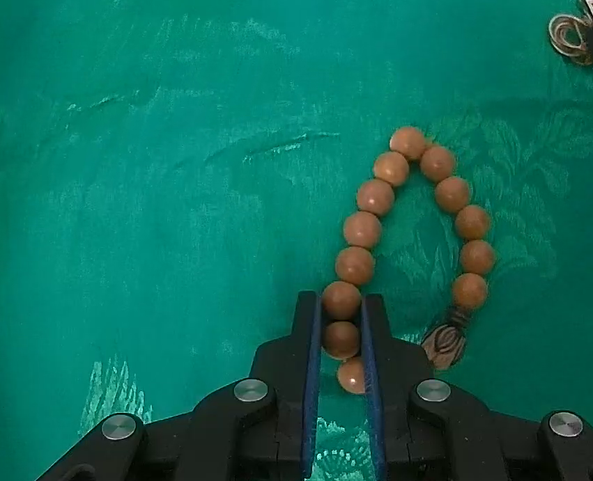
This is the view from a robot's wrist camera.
- How far from the camera would you say the green cloth seen at (173,86) is, in inches?
- Around 5.4 in
- How far into the scene is the spot at (330,130), counting from the camera, in inches?
- Around 5.5 in
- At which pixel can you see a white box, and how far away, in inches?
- Not in this picture
- I'd like the distance from the camera to the spot at (453,95). Use inches.
- Around 5.7 in
